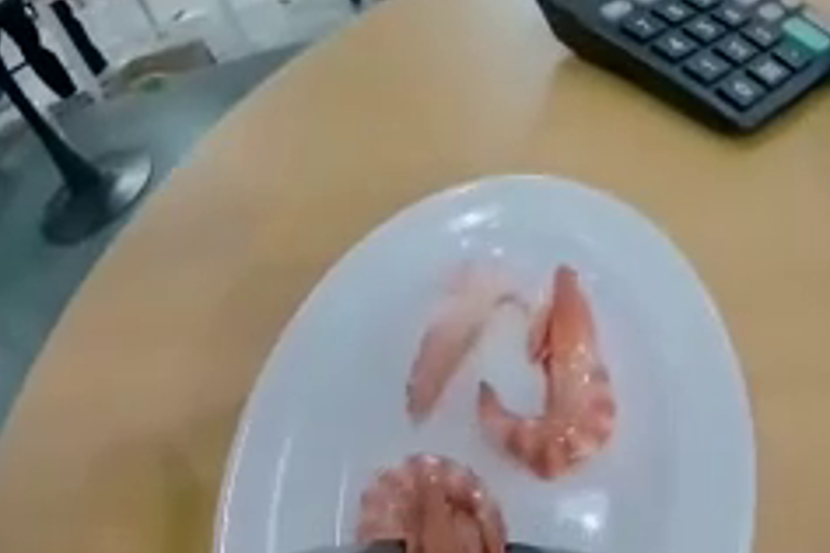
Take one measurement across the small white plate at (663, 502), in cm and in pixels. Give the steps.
Real span: about 12.5 cm
Edge pixels: (263, 368), (742, 385)
Span in the image = sqrt((742 - 263)^2 + (385 - 368)^2) = 479 px
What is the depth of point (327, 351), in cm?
14.4
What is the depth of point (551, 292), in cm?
15.1
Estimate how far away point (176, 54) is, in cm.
220.3
